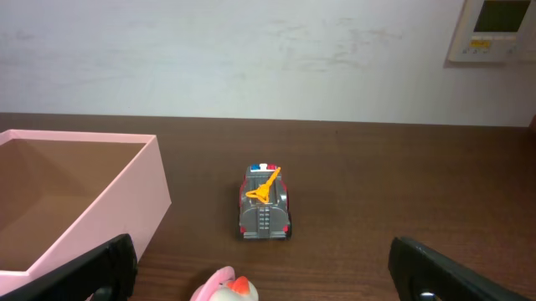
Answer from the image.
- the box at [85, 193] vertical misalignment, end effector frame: Down: 136 millimeters
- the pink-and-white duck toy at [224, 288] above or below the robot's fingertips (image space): Below
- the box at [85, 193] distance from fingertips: 368 millimeters
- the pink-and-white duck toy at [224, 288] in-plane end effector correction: Left: 34 millimeters and down: 124 millimeters
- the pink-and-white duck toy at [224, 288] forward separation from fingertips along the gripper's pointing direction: 81 millimeters
